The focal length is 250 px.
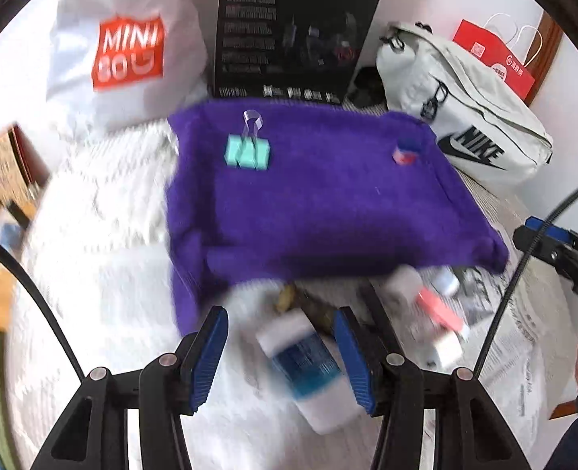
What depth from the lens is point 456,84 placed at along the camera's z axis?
26.1 cm

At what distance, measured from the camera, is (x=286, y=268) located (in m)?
0.170

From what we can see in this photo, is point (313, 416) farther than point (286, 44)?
No

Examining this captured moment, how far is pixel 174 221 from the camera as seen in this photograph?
0.512 ft

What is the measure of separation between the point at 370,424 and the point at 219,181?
24.7cm

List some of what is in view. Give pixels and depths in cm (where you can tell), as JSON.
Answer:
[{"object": "white Miniso bag", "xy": [124, 50]}, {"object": "blue label", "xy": [309, 368], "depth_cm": 12.7}, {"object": "purple cloth tray", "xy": [326, 211], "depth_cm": 23.0}, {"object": "teal binder clip", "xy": [247, 152], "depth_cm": 23.8}]

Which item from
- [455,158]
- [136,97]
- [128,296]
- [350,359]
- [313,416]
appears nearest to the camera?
[350,359]

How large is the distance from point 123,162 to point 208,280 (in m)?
0.200

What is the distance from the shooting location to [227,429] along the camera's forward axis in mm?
120

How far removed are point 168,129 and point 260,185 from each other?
0.163 metres

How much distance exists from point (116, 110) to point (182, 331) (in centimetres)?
27.1

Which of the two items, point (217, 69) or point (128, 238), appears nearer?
point (128, 238)

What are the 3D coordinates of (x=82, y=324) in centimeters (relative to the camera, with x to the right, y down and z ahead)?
(-16.1, 6.7, 13.3)

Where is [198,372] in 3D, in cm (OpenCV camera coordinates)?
(-3.0, 4.6, 6.9)

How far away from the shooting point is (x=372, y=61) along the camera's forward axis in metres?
0.374

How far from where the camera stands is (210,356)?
0.272ft

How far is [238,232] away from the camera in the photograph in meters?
0.201

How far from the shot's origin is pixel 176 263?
5.17 inches
